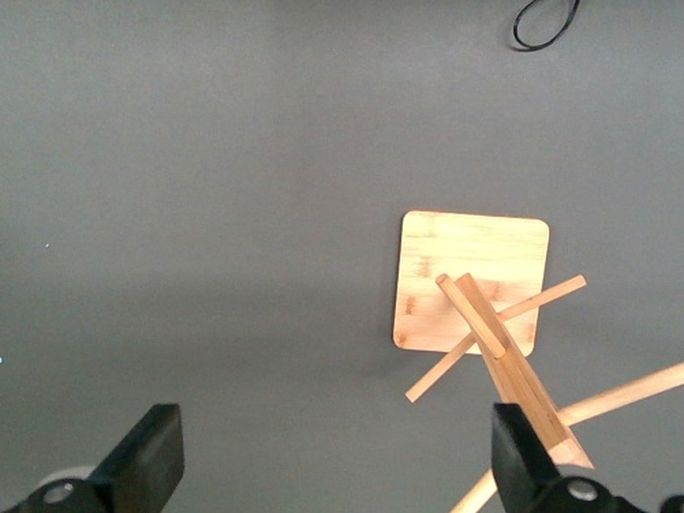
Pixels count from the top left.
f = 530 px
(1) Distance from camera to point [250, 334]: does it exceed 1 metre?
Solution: No.
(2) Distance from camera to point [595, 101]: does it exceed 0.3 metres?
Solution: Yes.
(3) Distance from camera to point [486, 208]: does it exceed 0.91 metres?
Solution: No.
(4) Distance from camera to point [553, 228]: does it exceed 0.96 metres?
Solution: No.
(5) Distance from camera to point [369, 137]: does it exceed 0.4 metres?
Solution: Yes.
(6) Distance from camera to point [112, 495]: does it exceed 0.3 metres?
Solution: No.
